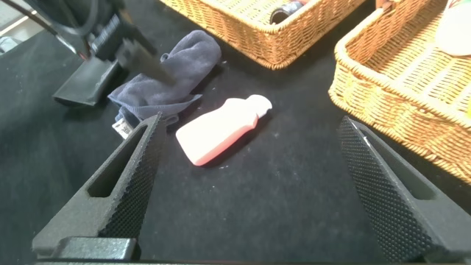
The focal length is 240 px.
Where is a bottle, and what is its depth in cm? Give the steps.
Location: (215, 129)
Edges: (184, 151), (264, 98)
Apparent size = √((264 - 184)² + (151 - 98)²) = 96 px
True size ≈ 11.5 cm
Distance from the camera = focal length × true size / apparent size = 240 × 11.5 / 96 = 28.8 cm
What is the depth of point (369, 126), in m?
0.265
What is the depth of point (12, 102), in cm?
44.4
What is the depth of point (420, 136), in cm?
22.0
